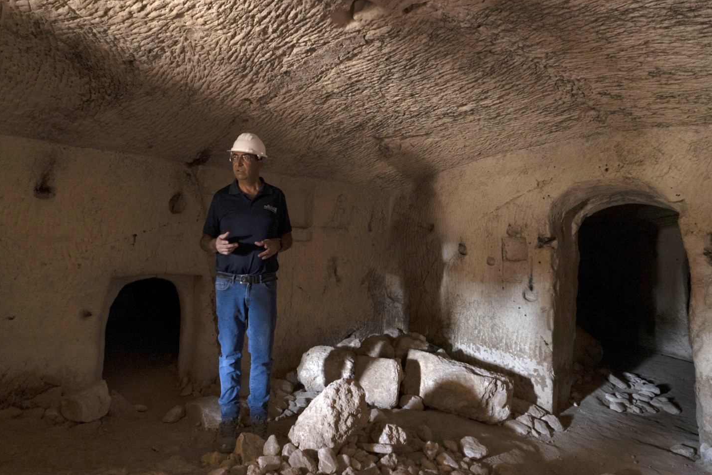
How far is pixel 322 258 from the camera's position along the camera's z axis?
12.7 feet

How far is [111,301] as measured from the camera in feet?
9.28

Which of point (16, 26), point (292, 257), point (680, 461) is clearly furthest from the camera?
point (292, 257)

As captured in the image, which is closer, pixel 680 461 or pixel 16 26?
pixel 16 26

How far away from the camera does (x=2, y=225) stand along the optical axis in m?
2.33

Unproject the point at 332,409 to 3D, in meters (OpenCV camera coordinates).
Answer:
(-0.11, 0.83, 2.08)

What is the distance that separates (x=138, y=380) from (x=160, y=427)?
78cm

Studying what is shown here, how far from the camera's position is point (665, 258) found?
5489mm

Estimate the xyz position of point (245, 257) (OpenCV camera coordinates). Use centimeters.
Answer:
(-58, 10, 221)

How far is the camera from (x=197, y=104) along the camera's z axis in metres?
2.40

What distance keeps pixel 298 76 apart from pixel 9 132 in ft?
5.35

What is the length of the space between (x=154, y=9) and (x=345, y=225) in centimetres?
260

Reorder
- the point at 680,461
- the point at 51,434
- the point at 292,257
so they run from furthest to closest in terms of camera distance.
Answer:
the point at 292,257 > the point at 680,461 > the point at 51,434

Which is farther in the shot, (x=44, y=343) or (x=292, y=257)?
(x=292, y=257)

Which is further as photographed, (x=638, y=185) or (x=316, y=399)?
(x=638, y=185)

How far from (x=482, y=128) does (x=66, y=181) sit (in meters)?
2.72

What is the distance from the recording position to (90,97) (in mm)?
2170

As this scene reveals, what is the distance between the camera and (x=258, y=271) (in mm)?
2233

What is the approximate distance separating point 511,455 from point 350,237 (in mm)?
2250

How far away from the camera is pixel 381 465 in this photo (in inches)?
80.9

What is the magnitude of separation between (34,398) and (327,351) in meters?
1.78

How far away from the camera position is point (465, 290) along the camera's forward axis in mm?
3658

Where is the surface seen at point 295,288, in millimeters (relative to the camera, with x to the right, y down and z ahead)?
(-521, 428, 3646)
